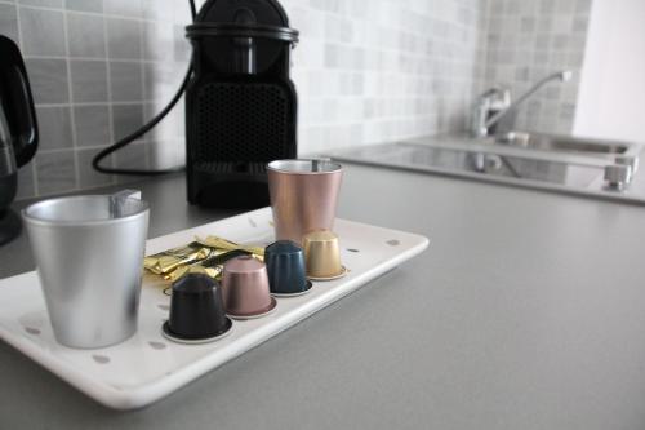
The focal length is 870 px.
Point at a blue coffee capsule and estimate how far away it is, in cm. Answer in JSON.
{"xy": [287, 269], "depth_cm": 55.3}
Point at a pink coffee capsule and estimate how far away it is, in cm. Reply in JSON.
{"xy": [247, 288], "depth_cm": 52.0}
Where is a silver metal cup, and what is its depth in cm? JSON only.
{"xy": [90, 265], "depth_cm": 44.9}
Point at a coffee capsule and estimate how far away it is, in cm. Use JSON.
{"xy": [196, 311], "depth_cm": 48.8}
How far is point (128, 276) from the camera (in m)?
0.469
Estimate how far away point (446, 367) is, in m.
0.506
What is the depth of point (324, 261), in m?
0.585
